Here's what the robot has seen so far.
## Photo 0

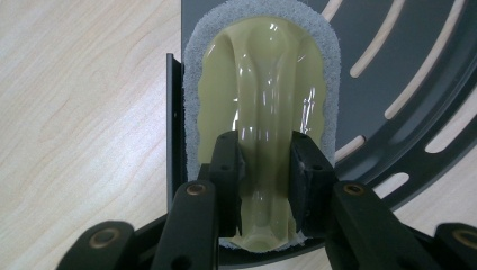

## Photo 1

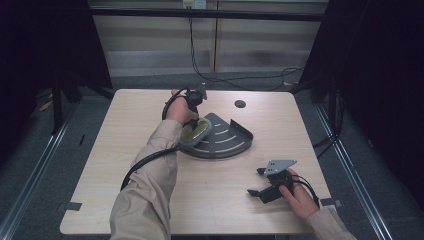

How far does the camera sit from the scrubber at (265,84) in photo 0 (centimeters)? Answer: 9.0 cm
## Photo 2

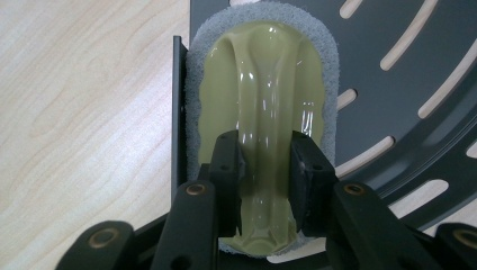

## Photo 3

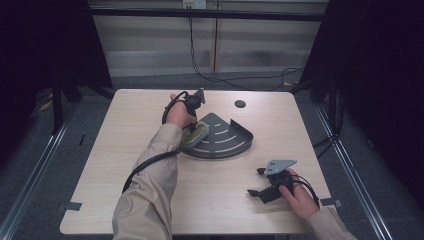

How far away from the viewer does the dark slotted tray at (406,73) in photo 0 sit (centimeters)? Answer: 17.3 cm
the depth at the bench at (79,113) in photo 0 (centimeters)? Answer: 16.4 cm
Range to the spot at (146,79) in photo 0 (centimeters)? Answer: 16.4 cm
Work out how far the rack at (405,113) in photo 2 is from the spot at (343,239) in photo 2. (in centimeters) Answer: 12.3 cm
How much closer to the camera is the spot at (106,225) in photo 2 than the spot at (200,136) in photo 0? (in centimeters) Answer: 6.5 cm
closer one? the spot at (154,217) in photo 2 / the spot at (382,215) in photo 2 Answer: the spot at (382,215) in photo 2
